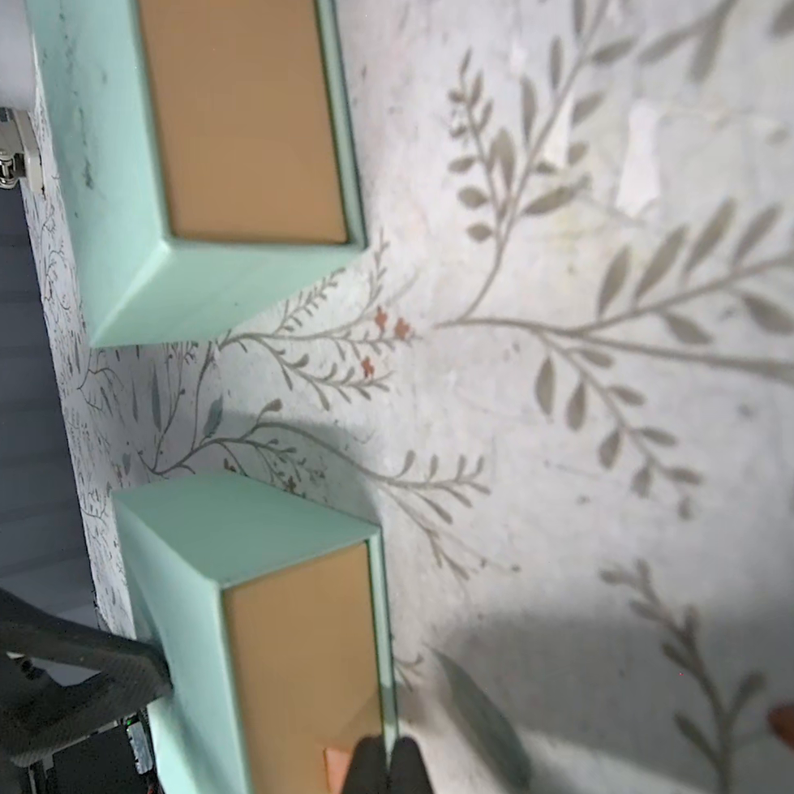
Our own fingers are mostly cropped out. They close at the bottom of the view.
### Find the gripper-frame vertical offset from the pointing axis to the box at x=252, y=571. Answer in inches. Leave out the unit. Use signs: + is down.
-1.0

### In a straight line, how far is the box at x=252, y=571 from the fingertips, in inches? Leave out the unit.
1.6

